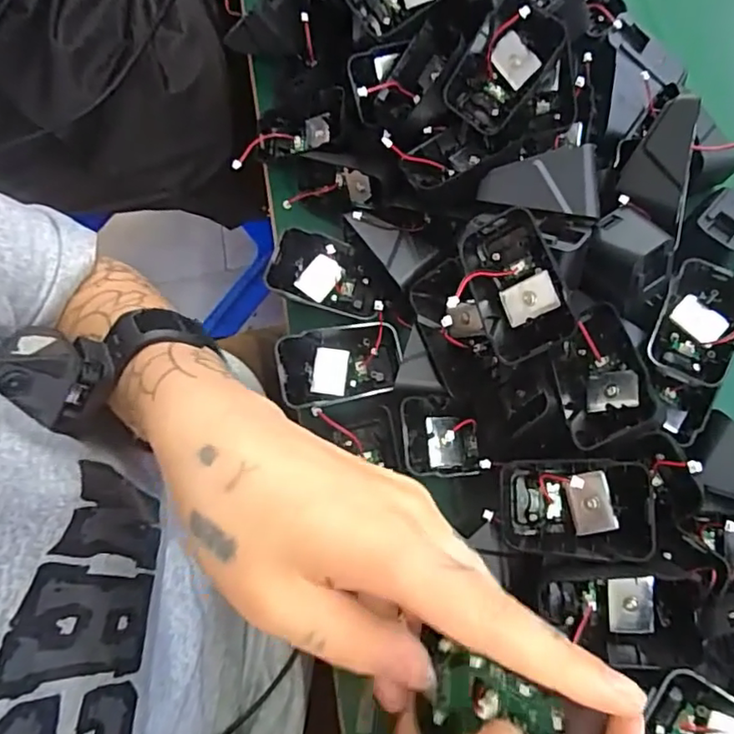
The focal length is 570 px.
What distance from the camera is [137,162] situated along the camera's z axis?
568 millimetres

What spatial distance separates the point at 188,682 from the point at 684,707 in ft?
0.874

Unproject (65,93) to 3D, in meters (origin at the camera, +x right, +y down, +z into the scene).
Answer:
(-0.248, -0.237, 0.527)

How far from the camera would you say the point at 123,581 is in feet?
0.934

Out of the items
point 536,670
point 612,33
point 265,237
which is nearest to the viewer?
point 536,670

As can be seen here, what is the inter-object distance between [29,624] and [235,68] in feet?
1.731

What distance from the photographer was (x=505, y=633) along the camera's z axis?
16.6 cm

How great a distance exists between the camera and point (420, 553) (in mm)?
179

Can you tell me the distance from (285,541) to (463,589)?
58 mm

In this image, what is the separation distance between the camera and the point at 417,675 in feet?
0.672

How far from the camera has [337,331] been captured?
34.6 centimetres

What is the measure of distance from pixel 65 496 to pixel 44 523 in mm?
13

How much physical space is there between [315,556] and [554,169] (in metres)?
0.224

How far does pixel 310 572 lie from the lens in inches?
7.47

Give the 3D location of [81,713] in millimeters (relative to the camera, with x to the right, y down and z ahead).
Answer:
(-109, 137, 260)

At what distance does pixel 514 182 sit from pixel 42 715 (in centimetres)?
30.7

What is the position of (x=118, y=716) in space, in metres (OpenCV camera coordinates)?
(-0.101, 0.149, 0.276)

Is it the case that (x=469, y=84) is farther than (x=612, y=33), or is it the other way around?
(x=612, y=33)

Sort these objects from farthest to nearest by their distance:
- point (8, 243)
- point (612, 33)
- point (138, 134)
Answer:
point (138, 134) → point (612, 33) → point (8, 243)

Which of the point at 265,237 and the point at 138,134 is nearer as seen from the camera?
the point at 138,134

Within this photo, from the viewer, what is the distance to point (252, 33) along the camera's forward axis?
1.347 ft

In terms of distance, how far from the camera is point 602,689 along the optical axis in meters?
0.155

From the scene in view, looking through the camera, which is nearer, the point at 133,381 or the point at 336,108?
the point at 133,381
